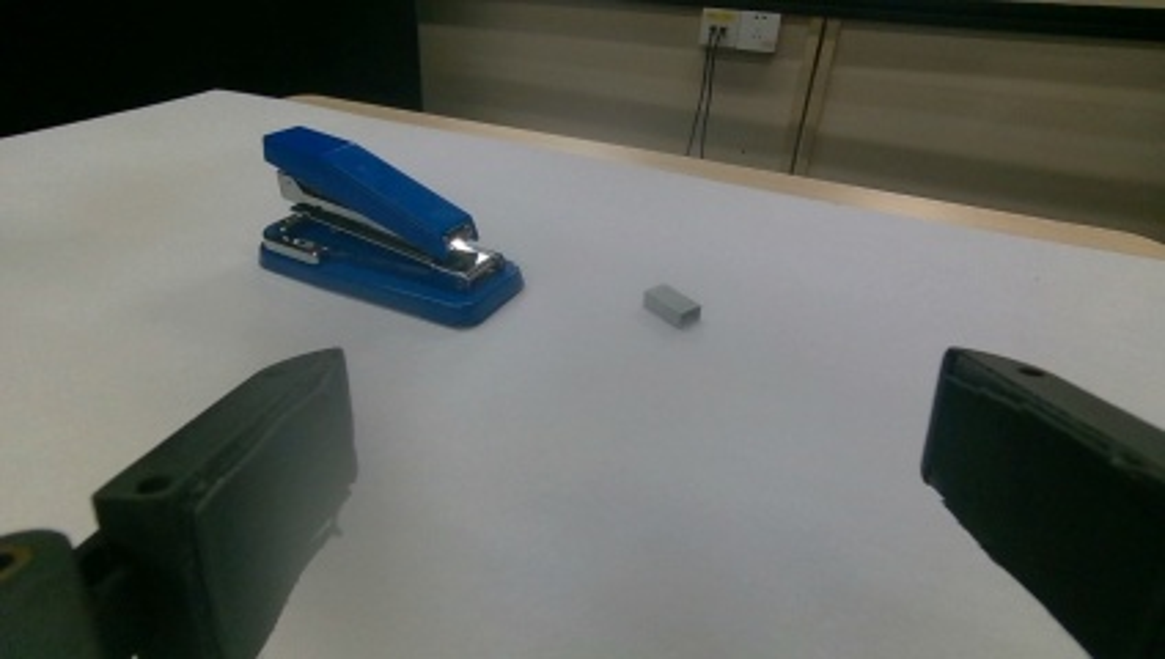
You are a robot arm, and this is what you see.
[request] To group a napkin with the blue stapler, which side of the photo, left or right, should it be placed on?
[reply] Left.
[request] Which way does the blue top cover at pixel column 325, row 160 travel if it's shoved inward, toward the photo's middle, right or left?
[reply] Right.
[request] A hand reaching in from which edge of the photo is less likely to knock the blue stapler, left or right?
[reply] Right.
